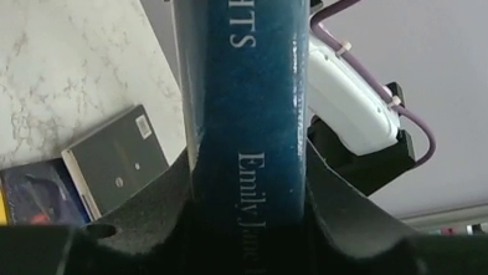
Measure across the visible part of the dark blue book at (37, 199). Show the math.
Physical span ≈ 9.0 cm
Opposite edges: (6, 210), (73, 187)
Span in the image = √((73 - 6)² + (210 - 187)²) = 71 px
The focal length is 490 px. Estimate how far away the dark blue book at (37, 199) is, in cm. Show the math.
Distance from the camera = focal length × physical span / span in the image = 490 × 9.0 / 71 = 62.1 cm
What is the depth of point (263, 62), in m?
0.074
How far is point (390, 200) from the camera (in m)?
0.971
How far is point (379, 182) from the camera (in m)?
0.507
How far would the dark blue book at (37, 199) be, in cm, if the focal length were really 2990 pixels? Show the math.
Distance from the camera = focal length × physical span / span in the image = 2990 × 9.0 / 71 = 379.0 cm
